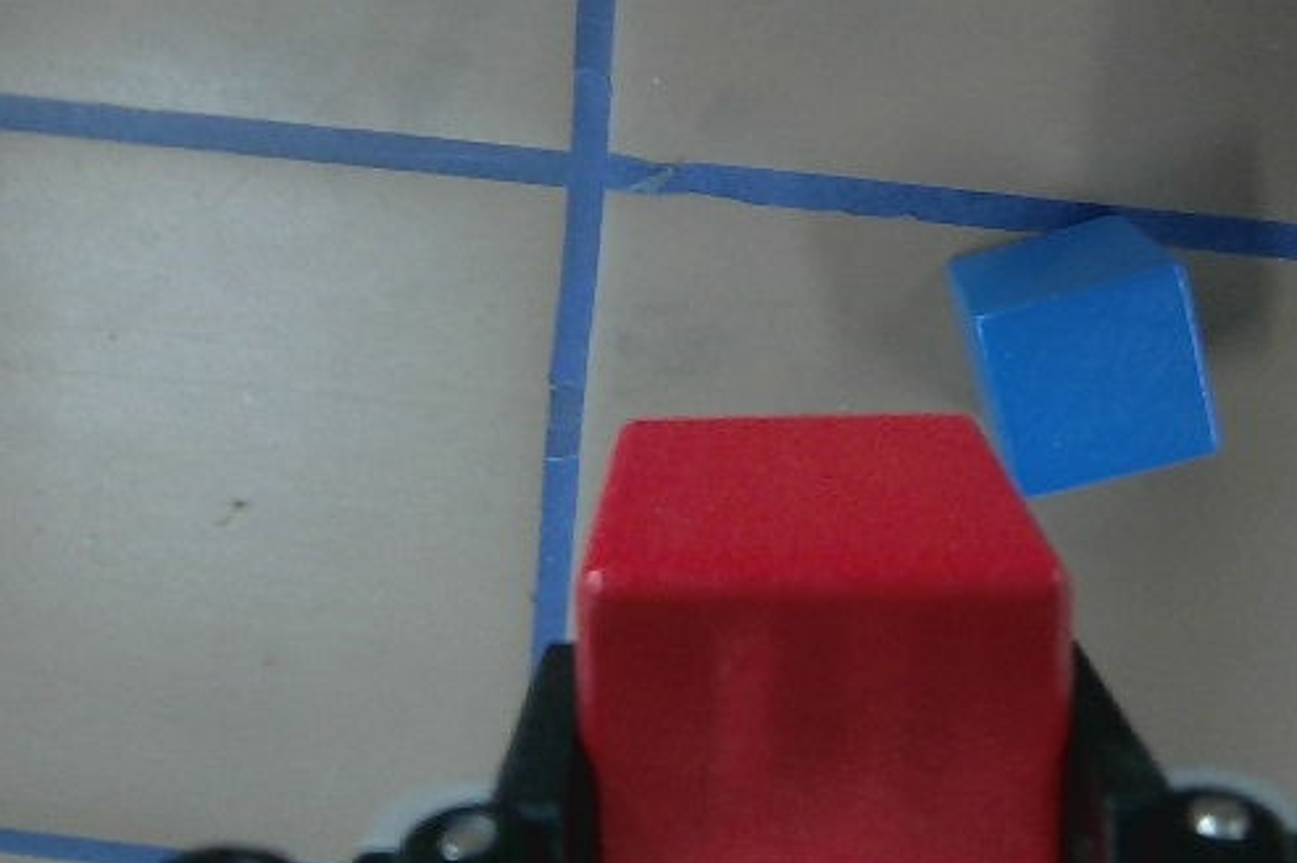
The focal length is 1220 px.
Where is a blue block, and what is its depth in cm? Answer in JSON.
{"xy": [1082, 330], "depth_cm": 27.9}
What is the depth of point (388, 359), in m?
0.342
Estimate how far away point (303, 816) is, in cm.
38.4
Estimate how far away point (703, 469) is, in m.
0.147
